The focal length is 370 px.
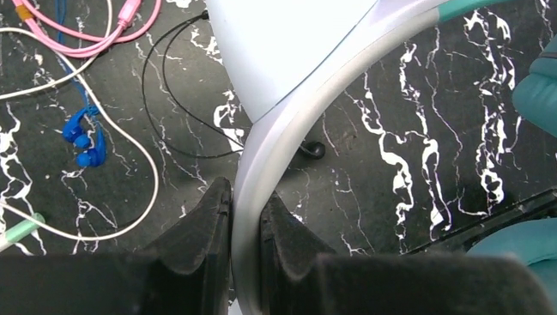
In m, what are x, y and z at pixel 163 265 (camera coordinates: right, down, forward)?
(-0.013, 0.012, 0.040)

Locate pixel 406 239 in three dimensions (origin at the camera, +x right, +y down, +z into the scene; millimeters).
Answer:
(137, 87, 413)

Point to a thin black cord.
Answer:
(171, 96)

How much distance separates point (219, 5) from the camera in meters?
0.104

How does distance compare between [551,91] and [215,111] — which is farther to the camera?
[215,111]

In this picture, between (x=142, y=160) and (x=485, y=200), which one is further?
(x=485, y=200)

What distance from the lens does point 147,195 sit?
0.335 meters

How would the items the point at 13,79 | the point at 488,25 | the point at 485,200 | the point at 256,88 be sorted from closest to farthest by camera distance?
the point at 256,88 → the point at 13,79 → the point at 488,25 → the point at 485,200

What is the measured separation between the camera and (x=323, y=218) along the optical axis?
38.4cm

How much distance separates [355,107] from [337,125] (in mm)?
26

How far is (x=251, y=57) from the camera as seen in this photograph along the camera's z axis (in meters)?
0.104

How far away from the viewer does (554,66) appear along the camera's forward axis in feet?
0.377

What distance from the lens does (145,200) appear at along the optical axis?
33.5 centimetres

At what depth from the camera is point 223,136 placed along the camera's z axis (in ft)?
1.134

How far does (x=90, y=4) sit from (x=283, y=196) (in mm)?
246

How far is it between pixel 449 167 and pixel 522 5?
0.191m

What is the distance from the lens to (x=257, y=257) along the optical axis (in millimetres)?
112

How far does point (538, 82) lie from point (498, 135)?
0.343m
